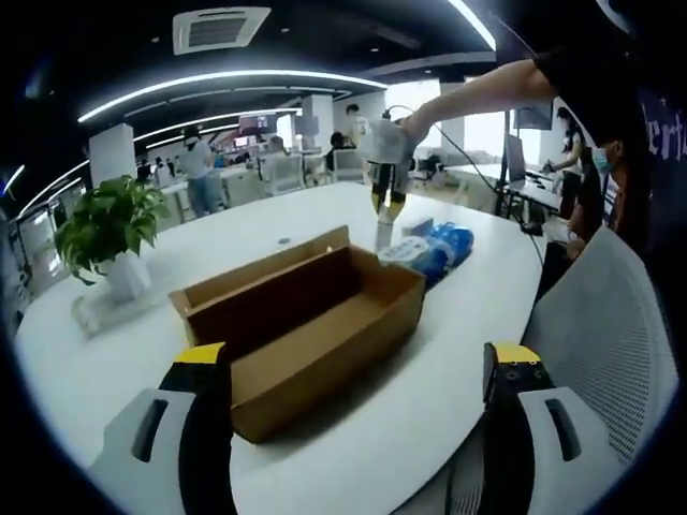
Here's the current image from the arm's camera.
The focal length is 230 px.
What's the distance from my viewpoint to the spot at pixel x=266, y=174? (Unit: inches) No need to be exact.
roughly 110 in

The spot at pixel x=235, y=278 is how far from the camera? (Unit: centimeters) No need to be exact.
roughly 40 cm

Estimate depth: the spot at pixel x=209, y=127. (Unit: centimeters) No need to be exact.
roughly 469 cm

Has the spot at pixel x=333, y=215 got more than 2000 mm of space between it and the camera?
no

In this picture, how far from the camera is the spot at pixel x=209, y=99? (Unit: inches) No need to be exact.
roughly 150 in

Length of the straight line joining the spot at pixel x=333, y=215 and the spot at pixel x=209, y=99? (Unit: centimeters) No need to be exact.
roughly 576 cm

